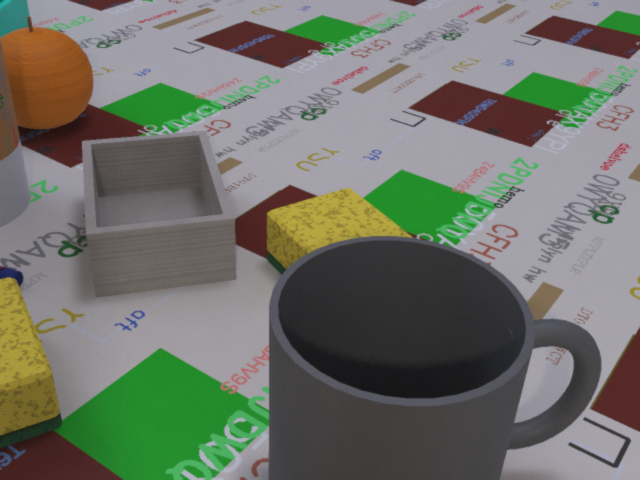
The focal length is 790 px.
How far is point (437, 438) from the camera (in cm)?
23.8
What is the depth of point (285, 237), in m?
0.412
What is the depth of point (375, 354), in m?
0.333
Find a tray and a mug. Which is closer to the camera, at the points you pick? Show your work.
Tray: pixel (152, 195), depth ≈ 48.9 cm
Mug: pixel (409, 349), depth ≈ 32.9 cm
Compare the depths: 32.9 < 48.9
Answer: mug
